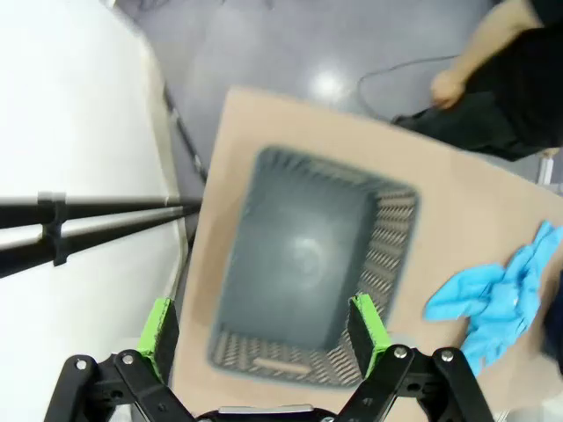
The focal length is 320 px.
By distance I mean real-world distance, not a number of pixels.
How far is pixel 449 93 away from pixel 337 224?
48.5 centimetres

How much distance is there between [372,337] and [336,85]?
1429mm

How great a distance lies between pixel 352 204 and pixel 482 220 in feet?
0.931

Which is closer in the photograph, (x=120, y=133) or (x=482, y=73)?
(x=482, y=73)

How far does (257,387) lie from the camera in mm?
517

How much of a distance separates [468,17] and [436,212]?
5.504 feet

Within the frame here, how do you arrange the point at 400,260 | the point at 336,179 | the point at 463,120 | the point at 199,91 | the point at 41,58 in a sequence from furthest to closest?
the point at 199,91, the point at 463,120, the point at 41,58, the point at 336,179, the point at 400,260

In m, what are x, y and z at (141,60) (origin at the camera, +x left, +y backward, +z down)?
(0.602, -1.226, -0.702)

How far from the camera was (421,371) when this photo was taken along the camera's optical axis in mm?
91

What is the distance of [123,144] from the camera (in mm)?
947

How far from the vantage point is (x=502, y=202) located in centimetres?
53.8

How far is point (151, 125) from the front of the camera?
123.9 centimetres

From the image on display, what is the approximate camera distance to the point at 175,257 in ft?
4.073

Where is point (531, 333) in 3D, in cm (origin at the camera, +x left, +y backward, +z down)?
(-64.2, -57.5, 29.2)

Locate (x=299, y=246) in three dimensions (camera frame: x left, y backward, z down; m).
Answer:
(-0.038, -0.503, 0.047)

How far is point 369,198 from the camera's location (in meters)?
0.507

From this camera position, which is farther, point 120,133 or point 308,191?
point 120,133

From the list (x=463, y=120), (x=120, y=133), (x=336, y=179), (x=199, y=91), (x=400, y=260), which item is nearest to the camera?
(x=400, y=260)

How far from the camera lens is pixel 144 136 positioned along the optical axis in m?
1.142

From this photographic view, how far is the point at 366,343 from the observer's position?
0.115m

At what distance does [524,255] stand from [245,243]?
1.919 feet

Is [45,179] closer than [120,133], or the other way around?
[45,179]

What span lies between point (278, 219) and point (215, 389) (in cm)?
32.5
